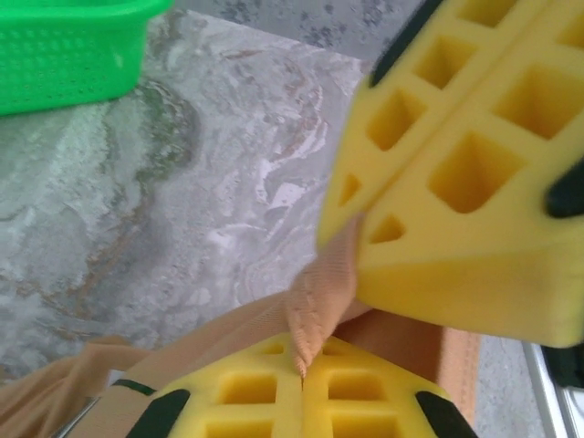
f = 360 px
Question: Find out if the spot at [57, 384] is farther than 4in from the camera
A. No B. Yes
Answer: B

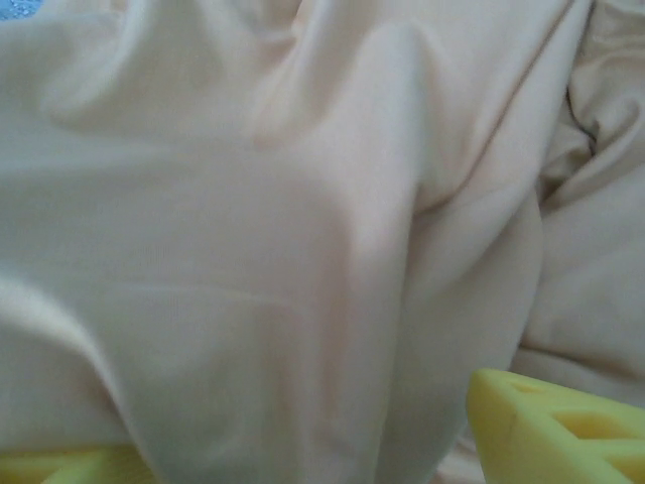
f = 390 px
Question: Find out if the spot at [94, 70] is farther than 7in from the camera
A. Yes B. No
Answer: B

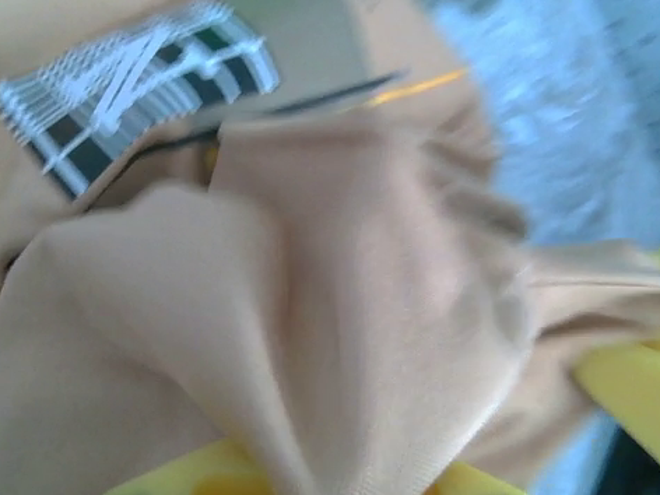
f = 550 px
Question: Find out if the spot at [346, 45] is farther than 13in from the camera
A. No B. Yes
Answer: A

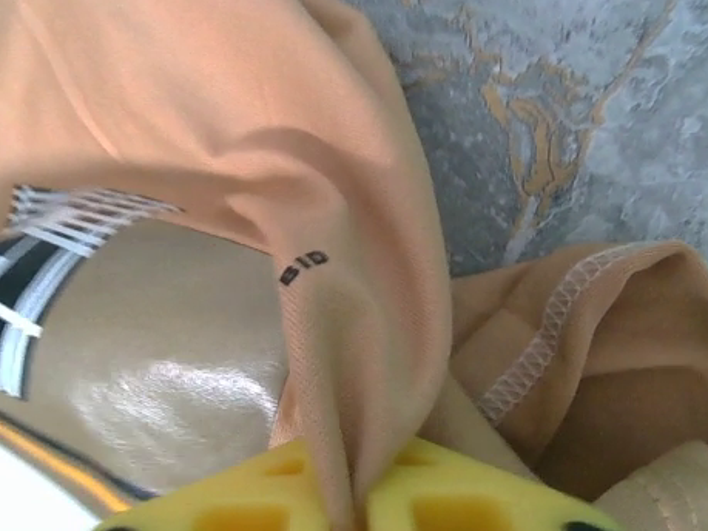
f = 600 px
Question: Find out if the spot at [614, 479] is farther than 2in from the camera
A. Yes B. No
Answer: A

